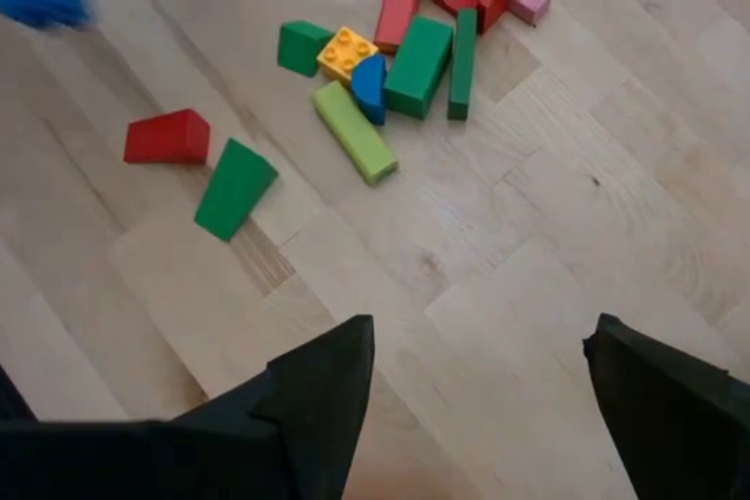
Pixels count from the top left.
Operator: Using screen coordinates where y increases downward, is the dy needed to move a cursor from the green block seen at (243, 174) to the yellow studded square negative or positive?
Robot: Negative
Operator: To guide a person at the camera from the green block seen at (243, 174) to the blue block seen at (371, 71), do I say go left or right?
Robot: Right
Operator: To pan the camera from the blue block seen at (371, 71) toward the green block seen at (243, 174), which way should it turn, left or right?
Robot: Left
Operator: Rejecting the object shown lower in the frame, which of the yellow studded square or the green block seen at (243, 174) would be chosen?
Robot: The yellow studded square
